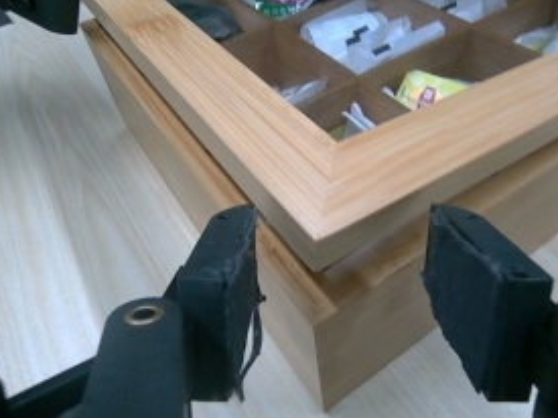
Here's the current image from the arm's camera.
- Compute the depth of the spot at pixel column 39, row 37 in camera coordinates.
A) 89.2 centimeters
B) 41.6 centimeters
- B
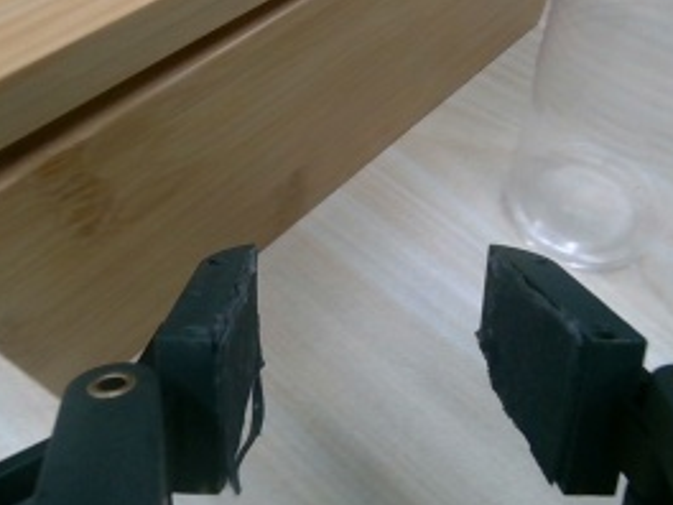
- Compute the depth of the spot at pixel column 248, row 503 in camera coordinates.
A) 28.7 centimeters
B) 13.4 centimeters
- B
